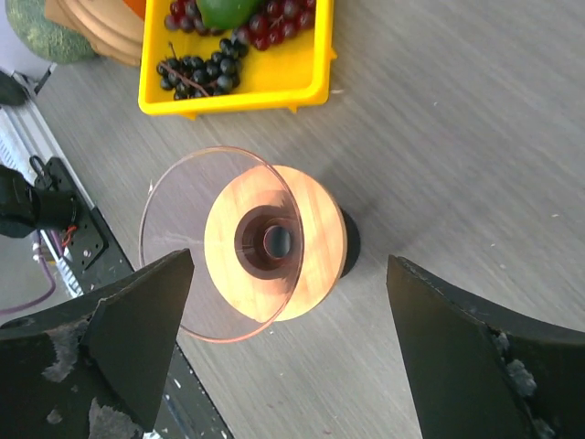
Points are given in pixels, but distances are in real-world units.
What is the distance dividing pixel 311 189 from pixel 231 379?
30.4 cm

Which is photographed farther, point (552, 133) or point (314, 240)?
point (552, 133)

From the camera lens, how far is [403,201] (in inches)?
14.83

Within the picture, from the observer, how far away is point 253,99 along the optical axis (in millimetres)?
382

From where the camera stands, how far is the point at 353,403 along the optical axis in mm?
388

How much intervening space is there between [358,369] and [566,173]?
27.8cm

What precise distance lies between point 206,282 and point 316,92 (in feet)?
0.688

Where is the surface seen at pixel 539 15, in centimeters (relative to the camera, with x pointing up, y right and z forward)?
(19.3, 23.2, 33.5)

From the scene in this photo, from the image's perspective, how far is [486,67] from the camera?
0.351 meters

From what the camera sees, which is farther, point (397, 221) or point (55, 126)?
point (55, 126)

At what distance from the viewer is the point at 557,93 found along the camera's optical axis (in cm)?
32.7

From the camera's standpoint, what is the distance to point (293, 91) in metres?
0.364

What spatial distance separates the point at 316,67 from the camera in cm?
35.6

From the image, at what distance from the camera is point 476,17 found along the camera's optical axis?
35.6cm

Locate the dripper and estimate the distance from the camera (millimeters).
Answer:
(322, 238), 260 millimeters

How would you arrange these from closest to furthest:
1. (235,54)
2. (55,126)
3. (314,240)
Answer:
(314,240) → (235,54) → (55,126)

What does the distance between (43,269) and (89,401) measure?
2.080 ft

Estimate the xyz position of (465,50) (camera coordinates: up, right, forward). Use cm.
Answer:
(17.1, 17.4, 35.9)
